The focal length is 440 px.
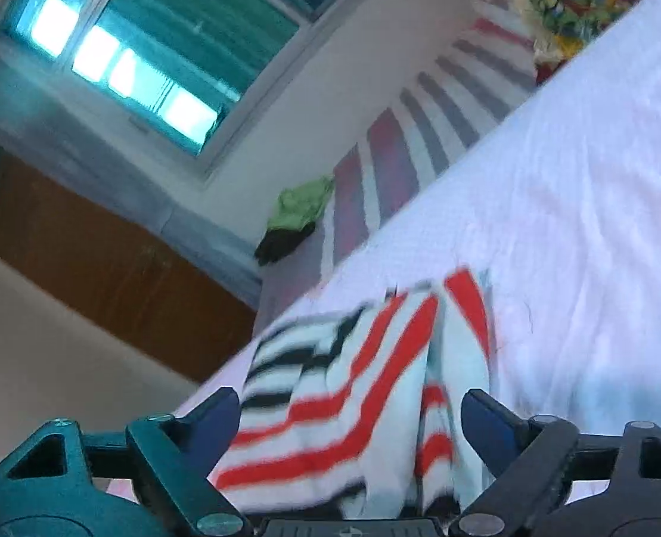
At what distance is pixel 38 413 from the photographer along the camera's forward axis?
81.94 inches

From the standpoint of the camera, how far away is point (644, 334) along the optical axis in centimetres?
17.6

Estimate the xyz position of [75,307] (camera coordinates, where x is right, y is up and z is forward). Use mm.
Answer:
(-1663, -236, 2543)

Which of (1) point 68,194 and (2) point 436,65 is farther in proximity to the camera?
(1) point 68,194

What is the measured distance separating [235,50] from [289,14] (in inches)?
11.82

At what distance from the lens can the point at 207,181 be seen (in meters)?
2.093

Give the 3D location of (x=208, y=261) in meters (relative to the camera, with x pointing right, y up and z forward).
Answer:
(-0.596, 0.035, 2.123)

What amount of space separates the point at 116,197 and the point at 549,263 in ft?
6.820

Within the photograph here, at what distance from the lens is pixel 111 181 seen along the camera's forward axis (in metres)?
1.916

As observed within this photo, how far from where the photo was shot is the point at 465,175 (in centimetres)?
40.7

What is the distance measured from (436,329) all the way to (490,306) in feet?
0.129

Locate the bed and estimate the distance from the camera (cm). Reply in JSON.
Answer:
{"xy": [650, 235], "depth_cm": 20.2}

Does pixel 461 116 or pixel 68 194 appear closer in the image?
pixel 461 116

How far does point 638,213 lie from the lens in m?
0.217

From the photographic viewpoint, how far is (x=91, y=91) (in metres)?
1.841

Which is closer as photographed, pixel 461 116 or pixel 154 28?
pixel 461 116

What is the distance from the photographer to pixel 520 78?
1029 millimetres

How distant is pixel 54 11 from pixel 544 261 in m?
2.422

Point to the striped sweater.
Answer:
(352, 414)
